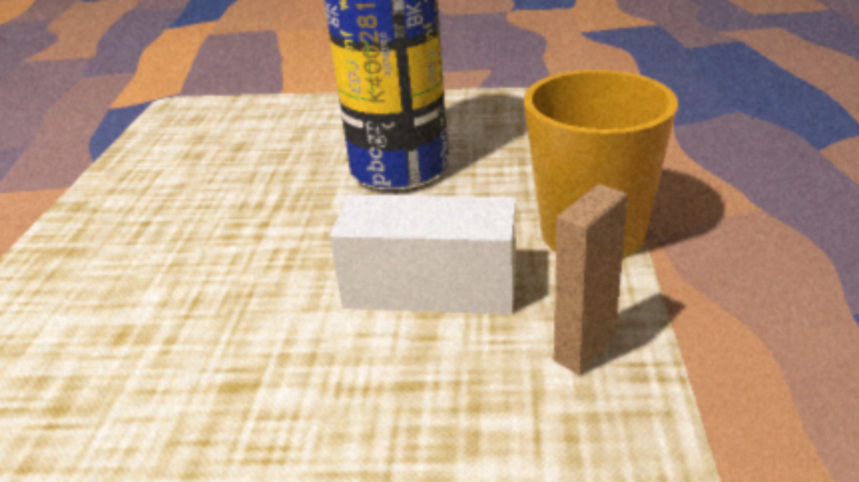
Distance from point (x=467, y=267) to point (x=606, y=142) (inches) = 2.8 inches
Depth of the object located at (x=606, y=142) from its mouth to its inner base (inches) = 2.4 inches
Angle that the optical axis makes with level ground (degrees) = 35°
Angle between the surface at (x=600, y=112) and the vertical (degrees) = 6°
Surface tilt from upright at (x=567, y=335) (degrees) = 0°
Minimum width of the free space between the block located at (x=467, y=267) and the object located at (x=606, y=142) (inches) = 0.6 inches
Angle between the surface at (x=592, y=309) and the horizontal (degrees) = 90°
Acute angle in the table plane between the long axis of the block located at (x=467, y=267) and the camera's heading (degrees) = 78°
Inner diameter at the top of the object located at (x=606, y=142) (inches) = 2.2 inches
